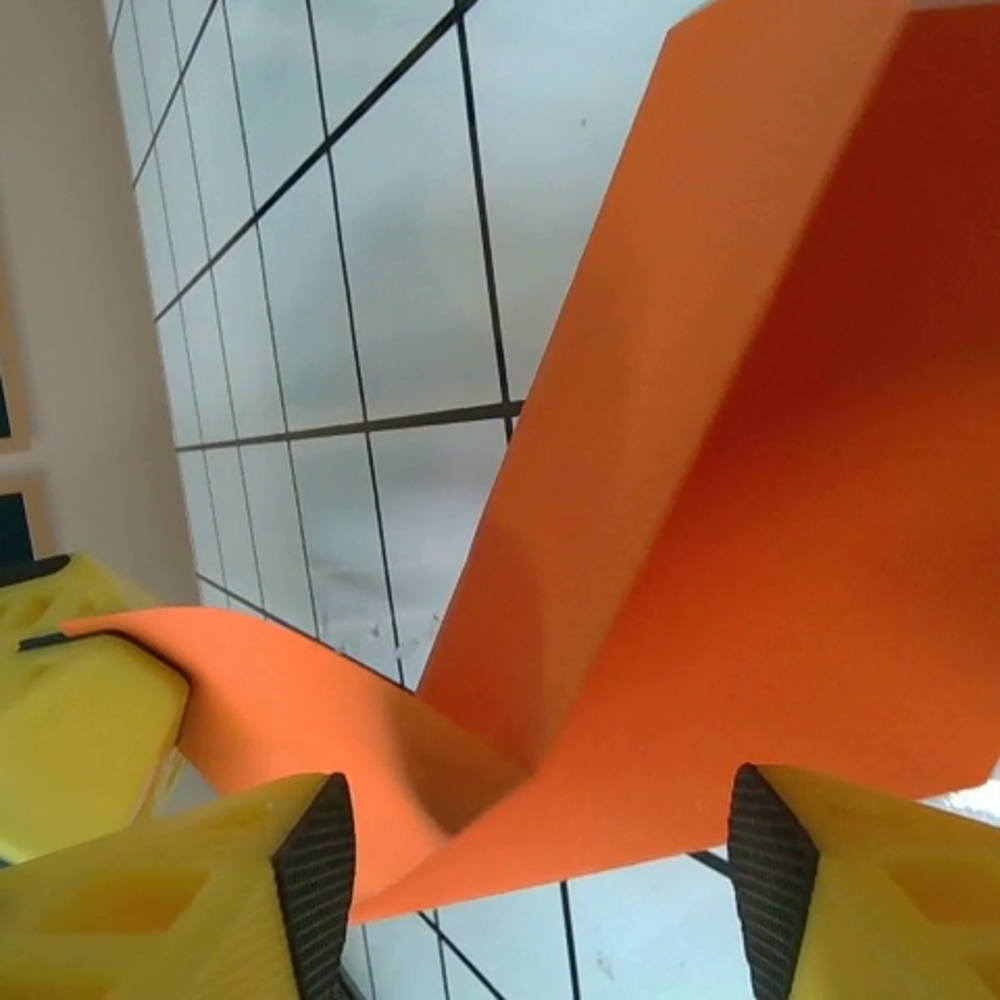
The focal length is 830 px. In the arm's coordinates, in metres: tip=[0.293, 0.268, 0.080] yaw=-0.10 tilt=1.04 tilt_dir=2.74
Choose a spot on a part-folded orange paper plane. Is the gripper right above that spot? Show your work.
Part-folded orange paper plane: at (865, 359)
Going straight down, the gripper lands at: (706, 752)
Gap right in the image ≈ 0.015 m
Gap up in the image ≈ 0.050 m
Image right, in the arm's axes = (cos(yaw), sin(yaw)) = (cos(-0.10), sin(-0.10)) = (0.995, -0.100)
Image up, in the arm's axes = (-sin(yaw), cos(yaw)) = (0.100, 0.995)
Move = gap right × image right + gap up × image up = 0.015 × (0.995, -0.100) + 0.050 × (0.100, 0.995) = (0.020, 0.048) m
Goal = tip + move = (0.293, 0.268) + (0.020, 0.048) = (0.313, 0.316) m
Length of the move = √(0.020² + 0.048²) = 0.052 m
Lined up (within 0.02 m)? 0.052 ≥ 0.02, so no
